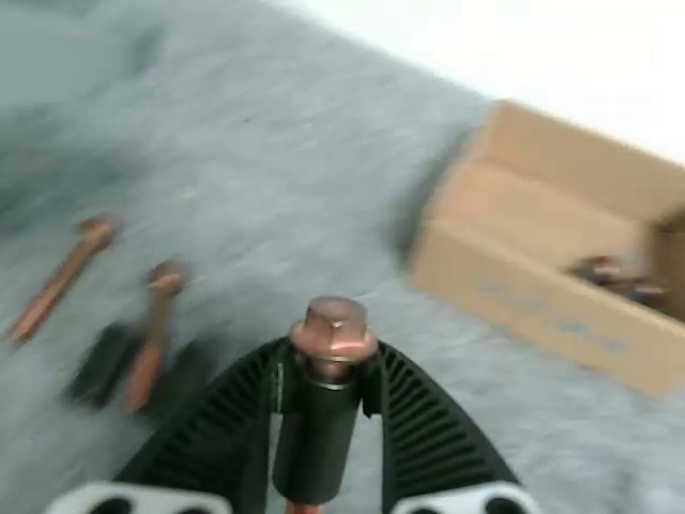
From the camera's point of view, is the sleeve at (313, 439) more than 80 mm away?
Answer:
Yep
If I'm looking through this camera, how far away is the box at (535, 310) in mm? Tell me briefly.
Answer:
About 246 mm.
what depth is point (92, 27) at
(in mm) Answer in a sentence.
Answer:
It's 419 mm away.
